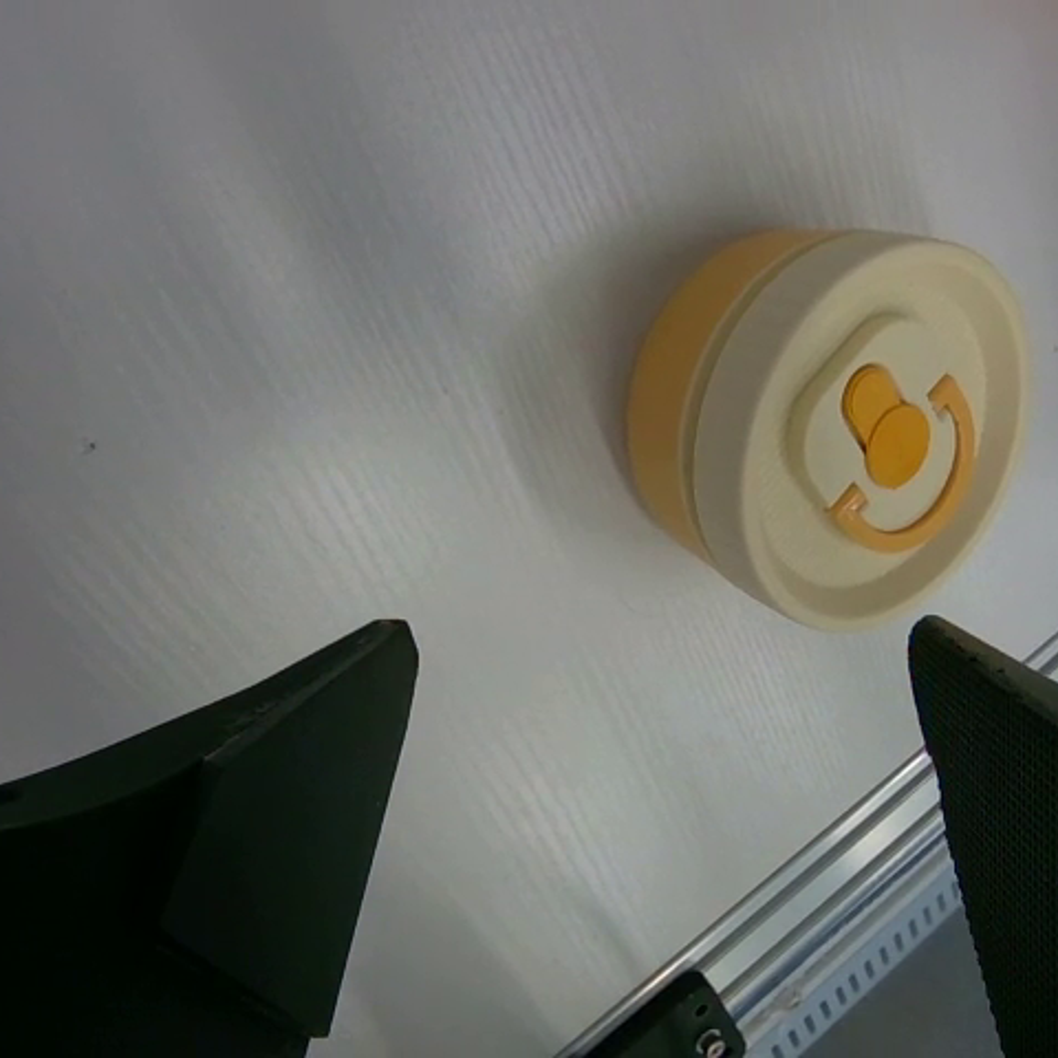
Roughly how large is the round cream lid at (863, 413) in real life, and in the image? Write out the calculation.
Real span ≈ 10.7 cm
Opposite edges: (795, 617), (921, 241)
Span in pixels = √((921 − 795)² + (617 − 241)²) = 397 px
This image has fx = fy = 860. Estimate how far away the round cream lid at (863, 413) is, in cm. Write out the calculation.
Depth = focal length × real span ÷ span in pixels = 860 × 10.7 ÷ 397 = 23.2 cm
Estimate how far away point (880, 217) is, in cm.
29.8
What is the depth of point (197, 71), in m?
0.187
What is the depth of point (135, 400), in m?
0.202
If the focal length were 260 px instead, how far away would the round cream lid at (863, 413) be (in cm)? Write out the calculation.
Depth = focal length × real span ÷ span in pixels = 260 × 10.7 ÷ 397 = 7.0 cm
